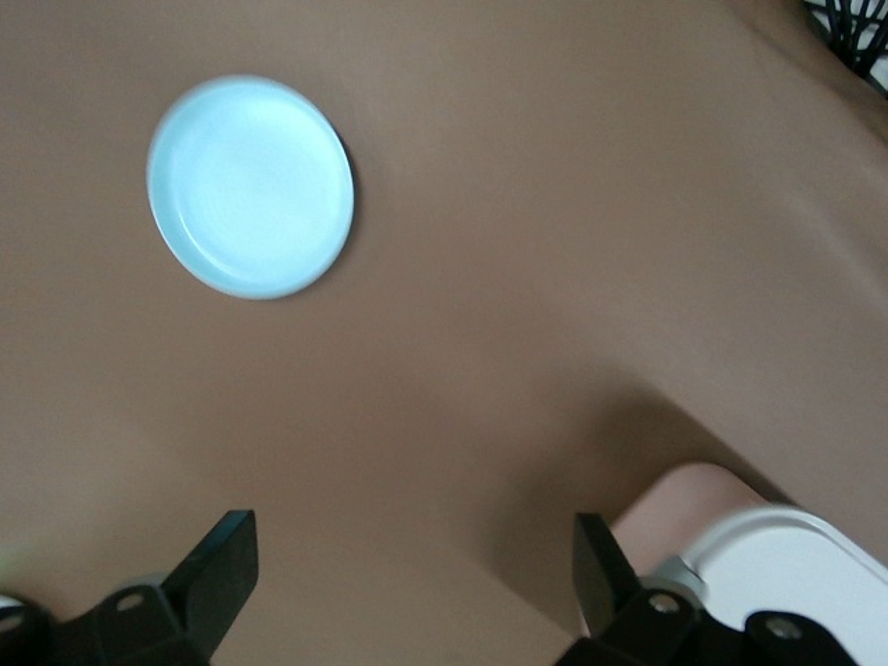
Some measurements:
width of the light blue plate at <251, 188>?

roughly 18.5 centimeters

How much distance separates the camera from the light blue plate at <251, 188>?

48.7 centimeters from the camera.

